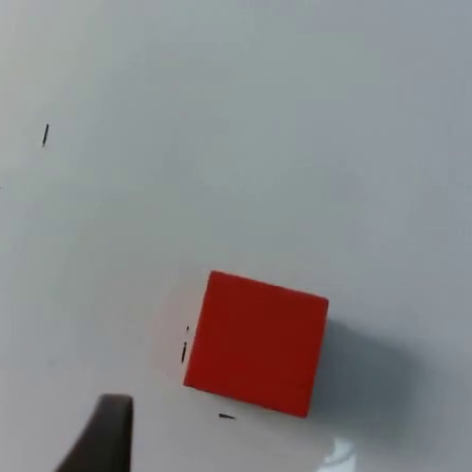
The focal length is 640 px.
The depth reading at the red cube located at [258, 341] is 258 millimeters.
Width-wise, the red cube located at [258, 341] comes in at 48 millimeters.
